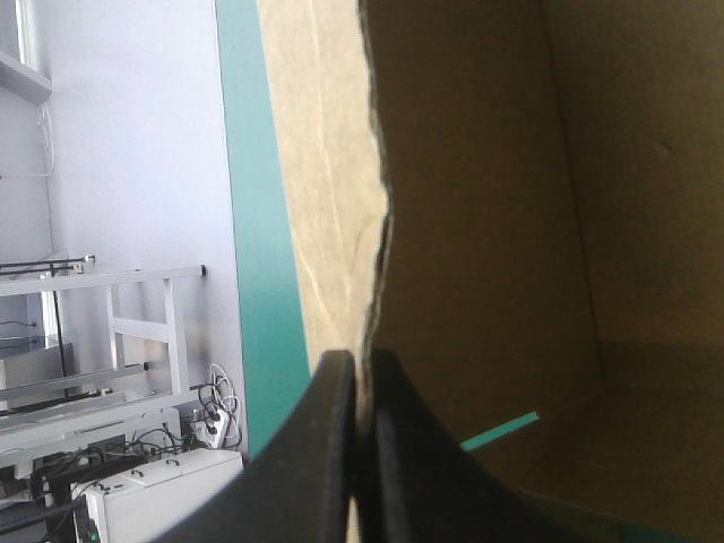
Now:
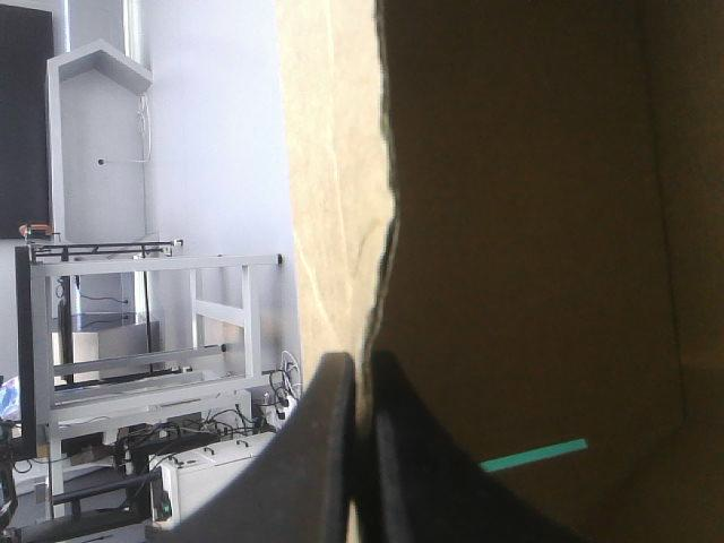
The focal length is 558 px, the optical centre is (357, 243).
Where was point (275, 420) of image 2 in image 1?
[206, 435]
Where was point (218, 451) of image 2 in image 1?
[147, 473]
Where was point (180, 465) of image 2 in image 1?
[106, 491]
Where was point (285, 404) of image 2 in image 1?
[216, 418]
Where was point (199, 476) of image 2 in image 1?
[128, 501]
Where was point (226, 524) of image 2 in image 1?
on the gripper
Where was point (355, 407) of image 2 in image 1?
on the gripper
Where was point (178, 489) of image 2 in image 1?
[105, 516]
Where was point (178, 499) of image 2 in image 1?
[106, 526]
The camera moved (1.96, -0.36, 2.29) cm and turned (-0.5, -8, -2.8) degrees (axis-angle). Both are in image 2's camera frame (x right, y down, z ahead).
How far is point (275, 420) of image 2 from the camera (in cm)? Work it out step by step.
In image 1: (206, 435)
Lens distortion: small
Corrected for the turn = (206, 435) rotated by (0.5, 8, 2.8) degrees = (279, 419)
Parallax in x = 279 - 275 = 4 px, too small to triangulate
Estimated depth ≈ 321.2 cm
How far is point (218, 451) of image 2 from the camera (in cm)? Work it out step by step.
In image 1: (147, 473)
Lens distortion: small
Corrected for the turn = (147, 473) rotated by (0.5, 8, 2.8) degrees = (222, 450)
Parallax in x = 222 - 218 = 4 px, too small to triangulate
Estimated depth ≈ 288.1 cm
